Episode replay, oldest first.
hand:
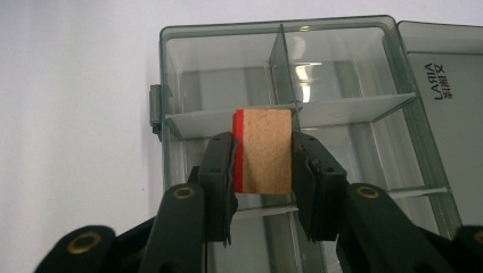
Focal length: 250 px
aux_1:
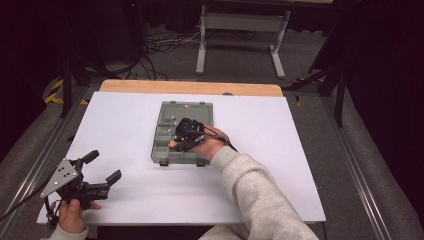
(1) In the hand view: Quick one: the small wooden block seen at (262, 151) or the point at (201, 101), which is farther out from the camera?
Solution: the point at (201, 101)
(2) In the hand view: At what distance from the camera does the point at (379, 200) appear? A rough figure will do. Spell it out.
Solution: six centimetres
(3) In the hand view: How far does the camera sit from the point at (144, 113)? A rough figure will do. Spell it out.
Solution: sixteen centimetres
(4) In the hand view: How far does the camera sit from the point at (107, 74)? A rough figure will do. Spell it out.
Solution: sixteen centimetres
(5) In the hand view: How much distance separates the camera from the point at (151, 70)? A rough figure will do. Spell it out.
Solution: seventeen centimetres
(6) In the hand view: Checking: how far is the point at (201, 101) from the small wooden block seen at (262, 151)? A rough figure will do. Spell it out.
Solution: nine centimetres
